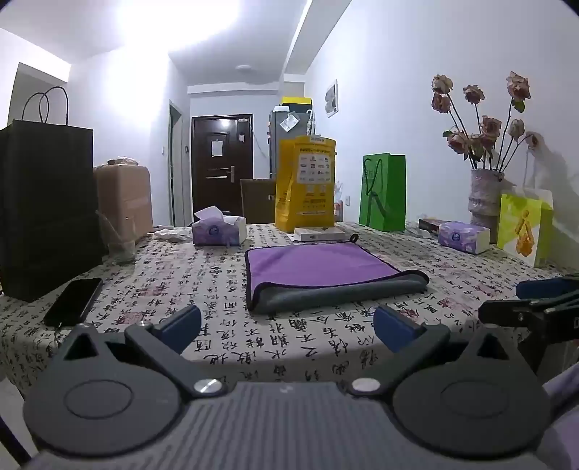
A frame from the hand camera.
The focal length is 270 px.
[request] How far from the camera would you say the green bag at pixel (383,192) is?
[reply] Depth: 88.0 cm.
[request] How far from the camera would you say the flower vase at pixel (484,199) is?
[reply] Depth: 68.7 cm.
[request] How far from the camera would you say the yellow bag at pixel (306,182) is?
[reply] Depth: 82.4 cm.
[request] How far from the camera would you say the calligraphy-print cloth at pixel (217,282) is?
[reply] Depth: 46.3 cm.
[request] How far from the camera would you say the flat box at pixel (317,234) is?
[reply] Depth: 75.4 cm.
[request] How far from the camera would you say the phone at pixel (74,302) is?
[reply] Depth: 32.1 cm.
